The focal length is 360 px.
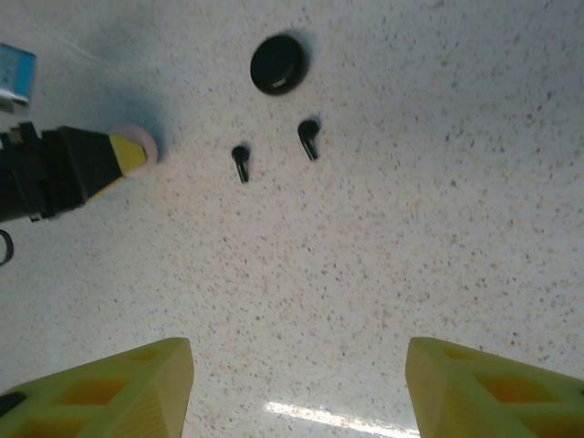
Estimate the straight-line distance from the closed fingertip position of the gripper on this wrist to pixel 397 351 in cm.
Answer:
17.4

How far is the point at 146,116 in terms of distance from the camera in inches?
14.79

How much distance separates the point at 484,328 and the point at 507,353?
0.019 m

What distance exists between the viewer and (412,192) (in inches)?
9.74

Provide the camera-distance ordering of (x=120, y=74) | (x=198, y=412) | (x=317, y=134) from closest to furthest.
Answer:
(x=317, y=134), (x=198, y=412), (x=120, y=74)

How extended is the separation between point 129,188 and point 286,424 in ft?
0.911

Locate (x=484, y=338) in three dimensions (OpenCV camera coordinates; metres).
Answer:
(0.119, 0.072, 0.220)

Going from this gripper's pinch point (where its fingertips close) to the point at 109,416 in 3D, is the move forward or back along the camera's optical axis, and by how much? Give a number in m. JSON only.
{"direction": "back", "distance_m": 0.035}

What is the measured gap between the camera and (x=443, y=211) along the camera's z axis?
23.8cm

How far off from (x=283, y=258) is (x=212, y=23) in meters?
0.240

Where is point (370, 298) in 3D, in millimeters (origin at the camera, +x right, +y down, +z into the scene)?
(55, 54, 254)

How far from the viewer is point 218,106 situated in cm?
33.2

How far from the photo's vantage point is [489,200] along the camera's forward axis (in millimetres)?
226

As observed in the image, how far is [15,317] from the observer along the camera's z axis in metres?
0.459

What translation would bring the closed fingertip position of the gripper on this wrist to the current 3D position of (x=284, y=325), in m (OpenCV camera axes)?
(-0.009, 0.047, 0.191)

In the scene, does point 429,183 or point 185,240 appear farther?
point 185,240

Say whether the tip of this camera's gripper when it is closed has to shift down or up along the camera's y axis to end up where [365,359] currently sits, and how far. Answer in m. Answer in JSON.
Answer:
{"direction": "down", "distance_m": 0.062}

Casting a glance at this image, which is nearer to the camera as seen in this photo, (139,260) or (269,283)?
(269,283)

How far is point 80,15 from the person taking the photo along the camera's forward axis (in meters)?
0.446

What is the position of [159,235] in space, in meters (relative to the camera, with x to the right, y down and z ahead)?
(-0.133, 0.013, 0.354)

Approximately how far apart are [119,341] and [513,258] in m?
0.364

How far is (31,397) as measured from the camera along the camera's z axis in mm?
63

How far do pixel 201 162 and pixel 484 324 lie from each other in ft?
0.868

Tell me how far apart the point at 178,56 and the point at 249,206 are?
18.3cm

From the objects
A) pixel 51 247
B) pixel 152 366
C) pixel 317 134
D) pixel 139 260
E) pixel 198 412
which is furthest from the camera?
pixel 51 247

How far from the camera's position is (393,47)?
26.1cm

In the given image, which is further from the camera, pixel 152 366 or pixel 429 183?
pixel 429 183
